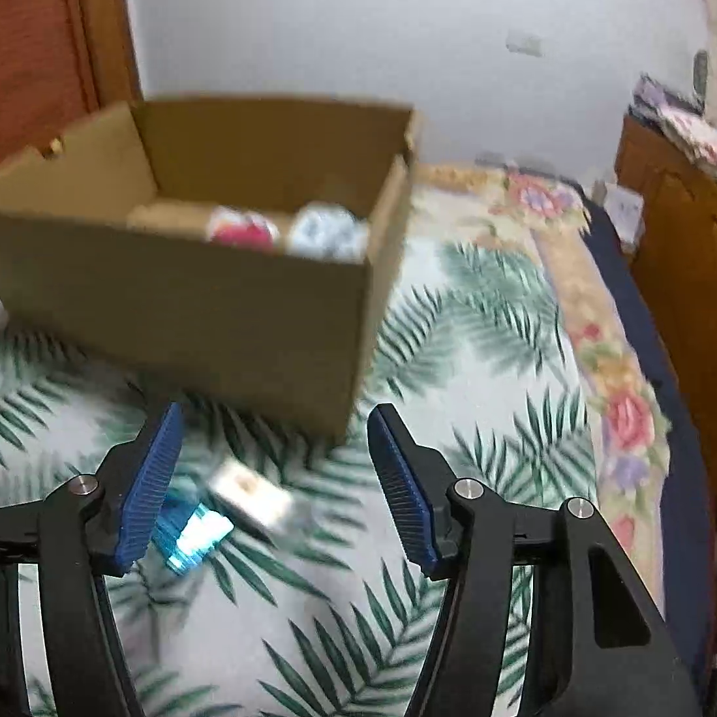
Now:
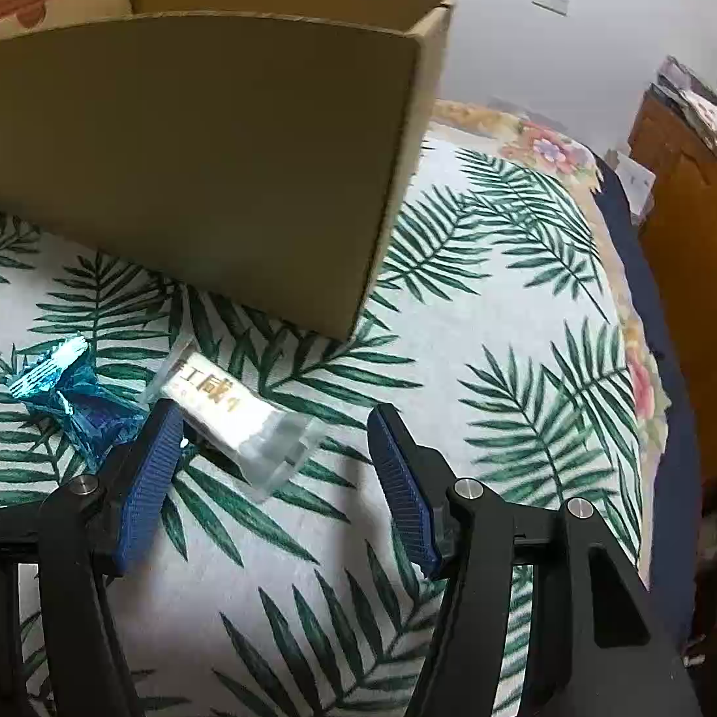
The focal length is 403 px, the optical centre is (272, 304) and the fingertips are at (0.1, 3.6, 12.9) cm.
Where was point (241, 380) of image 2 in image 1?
[266, 475]
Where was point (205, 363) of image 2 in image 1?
[238, 464]
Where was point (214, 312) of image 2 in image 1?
[241, 424]
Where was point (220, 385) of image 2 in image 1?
[250, 480]
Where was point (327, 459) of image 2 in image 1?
[332, 526]
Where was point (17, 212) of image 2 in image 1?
[61, 335]
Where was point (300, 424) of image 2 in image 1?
[311, 503]
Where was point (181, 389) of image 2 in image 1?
[222, 486]
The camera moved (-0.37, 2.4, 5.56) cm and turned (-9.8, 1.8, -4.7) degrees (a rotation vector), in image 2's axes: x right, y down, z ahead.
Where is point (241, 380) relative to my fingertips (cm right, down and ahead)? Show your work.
In image 1: (266, 475)
Lens distortion: too large to triangulate
Depth by eye ≈ 15.4 cm
Right of the camera = (x − centre x) × depth / focal length = (241 − 272) × 15.4 / 403 = -1.2 cm
Down from the camera = (y − centre y) × depth / focal length = (380 − 304) × 15.4 / 403 = 2.9 cm
From the fingertips = (right, down, depth) − fingertips = (-1.2, 2.9, 15.4) − (0.1, 3.6, 12.9) = (-1.3, -0.7, 2.5) cm
Is that point where the fingertips would close? no
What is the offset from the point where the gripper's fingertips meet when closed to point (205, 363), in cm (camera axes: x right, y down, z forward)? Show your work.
In image 1: (238, 464)
Lens distortion: too large to triangulate
Depth by eye ≈ 14.4 cm
Right of the camera = (x − centre x) × depth / focal length = (205 − 272) × 14.4 / 403 = -2.4 cm
Down from the camera = (y − centre y) × depth / focal length = (363 − 304) × 14.4 / 403 = 2.1 cm
From the fingertips = (right, down, depth) − fingertips = (-2.4, 2.1, 14.4) − (0.1, 3.6, 12.9) = (-2.5, -1.5, 1.5) cm
Is that point where the fingertips would close? no
